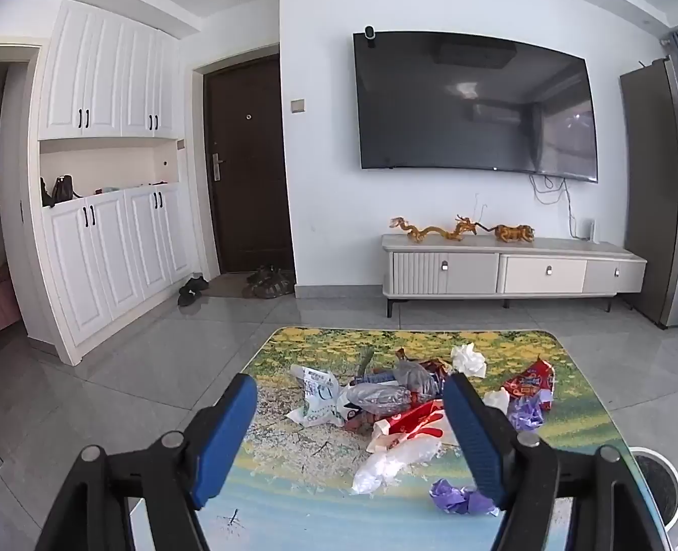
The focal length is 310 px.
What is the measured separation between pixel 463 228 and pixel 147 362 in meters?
1.906

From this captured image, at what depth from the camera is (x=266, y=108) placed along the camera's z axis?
235.1cm

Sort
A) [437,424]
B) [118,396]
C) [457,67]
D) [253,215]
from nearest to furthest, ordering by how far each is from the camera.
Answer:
1. [437,424]
2. [118,396]
3. [457,67]
4. [253,215]

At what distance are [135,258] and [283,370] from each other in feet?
6.564

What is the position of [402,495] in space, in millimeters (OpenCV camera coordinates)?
(65, 229, 259)

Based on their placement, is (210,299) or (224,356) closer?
(224,356)

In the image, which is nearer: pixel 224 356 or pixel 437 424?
pixel 437 424

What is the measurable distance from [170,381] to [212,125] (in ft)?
7.535

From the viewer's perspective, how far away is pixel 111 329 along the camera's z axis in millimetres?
1656

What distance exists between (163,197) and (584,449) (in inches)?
108.76

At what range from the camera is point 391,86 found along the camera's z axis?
5.067ft

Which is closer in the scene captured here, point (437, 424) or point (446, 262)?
point (437, 424)

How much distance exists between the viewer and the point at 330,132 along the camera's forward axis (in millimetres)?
1762

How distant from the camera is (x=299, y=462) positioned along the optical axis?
1.037 ft

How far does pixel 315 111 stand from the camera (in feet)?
5.713

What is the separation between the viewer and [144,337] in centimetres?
165.7

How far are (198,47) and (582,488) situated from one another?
323.2 cm

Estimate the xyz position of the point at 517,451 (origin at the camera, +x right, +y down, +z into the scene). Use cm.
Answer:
(4.6, 4.5, 6.1)

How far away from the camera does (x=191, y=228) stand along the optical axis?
2.546 metres

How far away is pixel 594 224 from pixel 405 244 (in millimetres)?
1362

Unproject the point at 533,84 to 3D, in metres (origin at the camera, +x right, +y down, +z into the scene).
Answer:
(1.177, -1.213, 1.366)

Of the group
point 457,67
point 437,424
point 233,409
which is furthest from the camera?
point 457,67

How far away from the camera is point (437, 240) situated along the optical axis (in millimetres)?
1652
